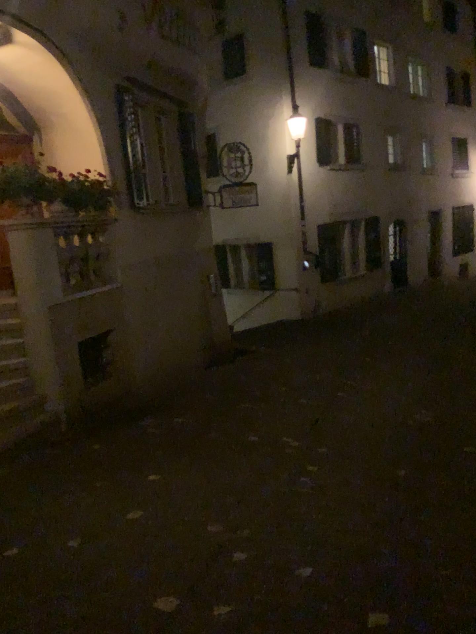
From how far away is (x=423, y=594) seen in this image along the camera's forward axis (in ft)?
8.53

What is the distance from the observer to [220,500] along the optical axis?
12.7 feet

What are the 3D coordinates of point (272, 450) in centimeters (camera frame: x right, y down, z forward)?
(33, 131, 486)

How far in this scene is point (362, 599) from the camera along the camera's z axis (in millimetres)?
2582

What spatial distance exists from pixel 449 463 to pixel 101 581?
9.32 feet

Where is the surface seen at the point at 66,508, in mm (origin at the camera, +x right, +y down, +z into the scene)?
(-1220, 1421, 3762)

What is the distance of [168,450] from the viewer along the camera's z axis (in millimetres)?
4918

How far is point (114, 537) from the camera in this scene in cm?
334

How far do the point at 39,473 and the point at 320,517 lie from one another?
2381 millimetres

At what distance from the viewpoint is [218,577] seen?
287cm

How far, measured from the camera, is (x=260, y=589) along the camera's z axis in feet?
8.95

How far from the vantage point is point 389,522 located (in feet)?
11.0

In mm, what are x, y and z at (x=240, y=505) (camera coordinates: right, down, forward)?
(26, 1405, 3768)

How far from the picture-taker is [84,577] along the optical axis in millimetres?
2908
